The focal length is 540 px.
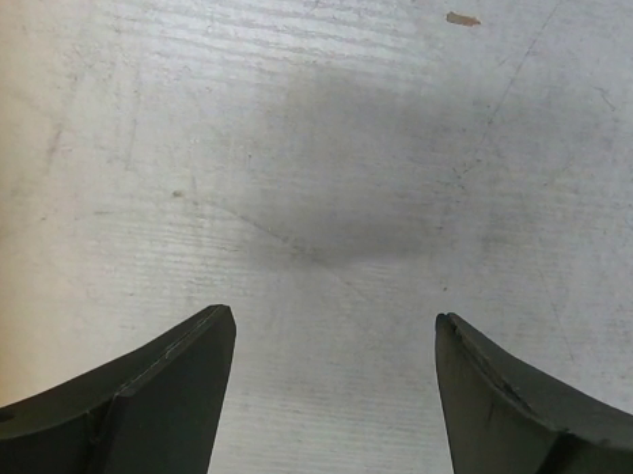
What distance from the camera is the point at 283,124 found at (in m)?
0.20

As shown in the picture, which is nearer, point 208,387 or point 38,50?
point 208,387

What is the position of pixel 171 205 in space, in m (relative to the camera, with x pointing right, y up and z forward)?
(-0.056, 0.012, 0.212)

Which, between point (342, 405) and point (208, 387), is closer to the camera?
point (208, 387)

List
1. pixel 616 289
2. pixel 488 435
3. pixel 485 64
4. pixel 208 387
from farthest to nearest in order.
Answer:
pixel 616 289 > pixel 485 64 > pixel 208 387 > pixel 488 435

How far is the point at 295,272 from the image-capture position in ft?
0.72

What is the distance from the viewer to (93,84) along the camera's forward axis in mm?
200

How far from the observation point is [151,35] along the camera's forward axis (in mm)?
195

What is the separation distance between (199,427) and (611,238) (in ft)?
0.59

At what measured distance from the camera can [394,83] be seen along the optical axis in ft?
0.65

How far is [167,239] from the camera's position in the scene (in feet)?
0.71

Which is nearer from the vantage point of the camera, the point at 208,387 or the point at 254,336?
the point at 208,387

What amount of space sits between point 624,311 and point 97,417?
0.721ft

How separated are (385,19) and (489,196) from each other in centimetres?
7.7

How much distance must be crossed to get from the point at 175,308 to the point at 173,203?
0.146 feet

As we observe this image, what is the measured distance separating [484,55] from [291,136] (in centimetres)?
7.7

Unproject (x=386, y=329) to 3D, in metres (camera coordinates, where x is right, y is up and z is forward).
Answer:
(0.030, -0.039, 0.225)

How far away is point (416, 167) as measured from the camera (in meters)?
0.21

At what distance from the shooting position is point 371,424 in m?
0.24

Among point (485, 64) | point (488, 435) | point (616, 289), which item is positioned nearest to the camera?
point (488, 435)

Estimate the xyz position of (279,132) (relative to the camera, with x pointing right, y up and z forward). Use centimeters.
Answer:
(-1.4, 3.9, 20.4)

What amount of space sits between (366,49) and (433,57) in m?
0.03

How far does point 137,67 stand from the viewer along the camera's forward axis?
0.20 m
